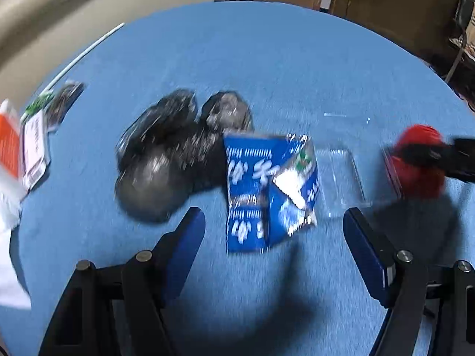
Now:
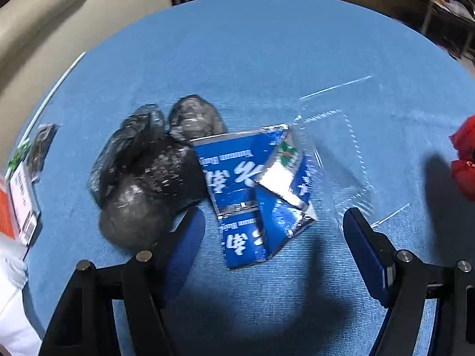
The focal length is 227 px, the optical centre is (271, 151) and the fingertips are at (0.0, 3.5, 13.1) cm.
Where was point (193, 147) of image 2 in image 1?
[223, 137]
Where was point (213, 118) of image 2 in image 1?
[245, 115]
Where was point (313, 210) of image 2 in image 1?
[314, 216]
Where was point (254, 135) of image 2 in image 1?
[278, 139]
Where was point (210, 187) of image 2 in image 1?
[229, 177]
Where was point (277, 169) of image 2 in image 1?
[291, 173]
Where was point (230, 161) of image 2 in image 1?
[252, 157]
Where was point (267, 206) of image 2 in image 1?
[276, 204]
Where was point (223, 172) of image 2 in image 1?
[243, 166]
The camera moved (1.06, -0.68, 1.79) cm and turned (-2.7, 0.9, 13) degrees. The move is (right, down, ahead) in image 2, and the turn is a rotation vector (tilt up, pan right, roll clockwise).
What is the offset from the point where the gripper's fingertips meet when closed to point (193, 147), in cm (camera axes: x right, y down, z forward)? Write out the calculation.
Match in image 1: (223, 137)
Lens distortion: too large to triangulate
Depth by eye ≈ 13.7 cm
Right of the camera ≈ -4.9 cm
Down from the camera ≈ -0.3 cm
From the fingertips = (right, down, depth) - fingertips = (-4.9, -0.3, 13.7) - (0.0, 3.5, 13.1) = (-4.9, -3.8, 0.6) cm
Is that point where the fingertips would close? no
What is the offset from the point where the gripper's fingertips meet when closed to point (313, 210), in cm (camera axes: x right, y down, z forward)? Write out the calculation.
Match in image 1: (314, 216)
Lens distortion: small
With the camera's turn undone = (314, 216) rotated by (2.7, -0.9, -13) degrees = (322, 194)
Shift in y = 194 - 210 = -16 px
Pixels from centre = 194 - 151 = 43 px
Depth = (focal length · move down - pixels from centre · move ahead) / shift = (227 · (-0.68) - 43 · 1.79) / (-16) = (-154.36 - 76.97) / (-16) = -231.33 / (-16) = 14.5 cm
Right of the camera ≈ 2.7 cm
Down from the camera ≈ 3.9 cm
From the fingertips = (right, down, depth) - fingertips = (2.7, 3.9, 14.5) - (0.0, 3.5, 13.1) = (2.7, 0.4, 1.4) cm
Is that point where the fingertips would close? maybe
